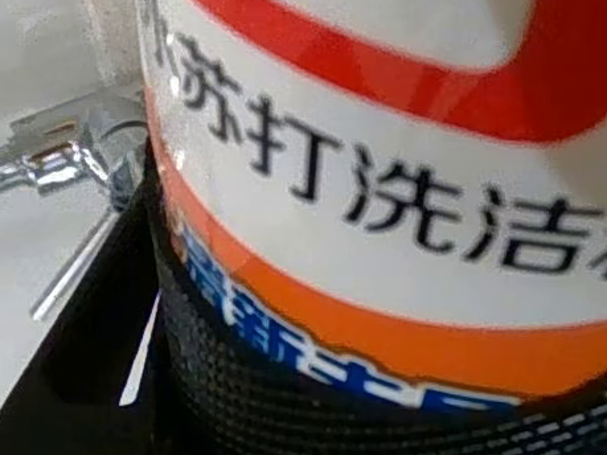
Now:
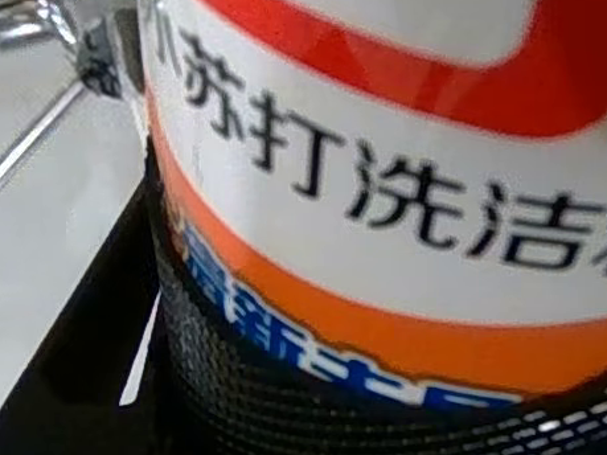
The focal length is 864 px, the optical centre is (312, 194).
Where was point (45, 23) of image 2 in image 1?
[79, 165]
